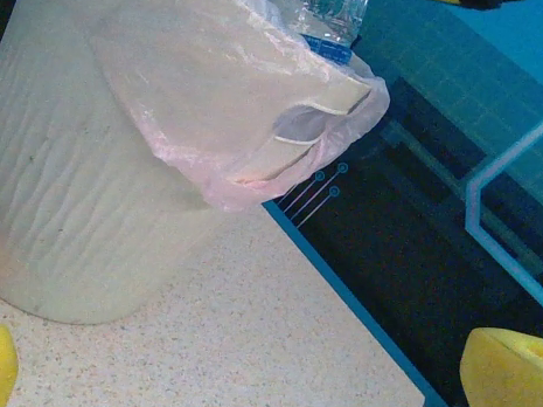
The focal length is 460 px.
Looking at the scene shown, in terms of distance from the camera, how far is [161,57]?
23.1 cm

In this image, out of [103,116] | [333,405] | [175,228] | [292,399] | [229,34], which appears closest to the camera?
[229,34]

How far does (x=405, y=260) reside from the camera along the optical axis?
2.440 feet

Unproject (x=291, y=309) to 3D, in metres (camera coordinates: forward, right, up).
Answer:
(0.619, 0.025, -0.141)

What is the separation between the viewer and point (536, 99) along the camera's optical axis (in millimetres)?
639

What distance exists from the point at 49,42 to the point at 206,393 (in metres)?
0.330

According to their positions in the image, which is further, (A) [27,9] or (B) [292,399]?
(B) [292,399]

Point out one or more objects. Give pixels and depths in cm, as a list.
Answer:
- thin liner bag (209, 78): 23.8 cm

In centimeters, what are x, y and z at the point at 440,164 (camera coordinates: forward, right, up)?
(70.3, 25.3, 5.9)

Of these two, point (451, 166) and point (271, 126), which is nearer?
point (271, 126)

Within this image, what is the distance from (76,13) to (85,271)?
18.6 cm

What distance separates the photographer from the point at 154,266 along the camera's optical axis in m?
0.356

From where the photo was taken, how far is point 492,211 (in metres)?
0.680

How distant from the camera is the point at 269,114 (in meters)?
0.262

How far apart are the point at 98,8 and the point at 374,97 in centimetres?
18.5

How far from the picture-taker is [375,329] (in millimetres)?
759

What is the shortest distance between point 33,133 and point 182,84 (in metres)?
0.117

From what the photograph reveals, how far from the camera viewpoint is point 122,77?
0.241 meters
